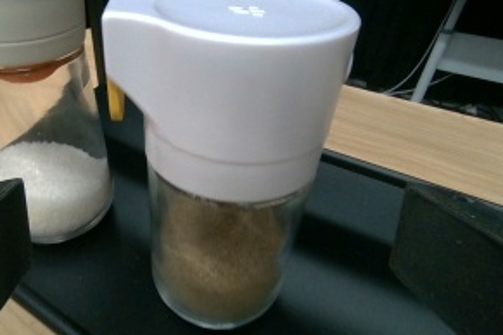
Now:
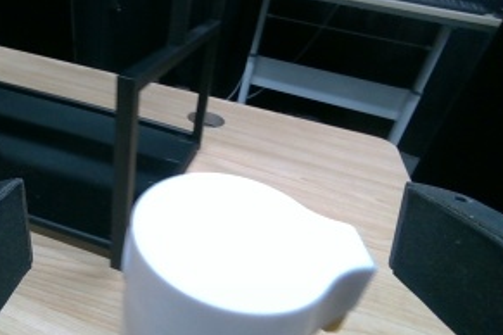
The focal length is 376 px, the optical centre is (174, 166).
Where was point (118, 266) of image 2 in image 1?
out of view
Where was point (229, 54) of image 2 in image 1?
[404, 30]
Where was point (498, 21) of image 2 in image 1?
out of view
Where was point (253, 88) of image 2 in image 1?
[438, 74]
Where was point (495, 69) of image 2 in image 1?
out of view
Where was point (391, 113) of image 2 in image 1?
out of view
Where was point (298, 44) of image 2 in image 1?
out of view
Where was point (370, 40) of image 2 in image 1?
out of view
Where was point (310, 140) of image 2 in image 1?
out of view
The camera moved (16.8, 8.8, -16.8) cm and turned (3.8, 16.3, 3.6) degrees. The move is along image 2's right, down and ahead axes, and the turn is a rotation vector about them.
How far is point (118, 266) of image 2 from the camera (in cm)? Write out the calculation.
In image 1: out of view, so can't triangulate
Depth ≈ 25.5 cm
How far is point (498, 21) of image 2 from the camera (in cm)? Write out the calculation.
In image 1: out of view, so can't triangulate
Depth ≈ 124.0 cm
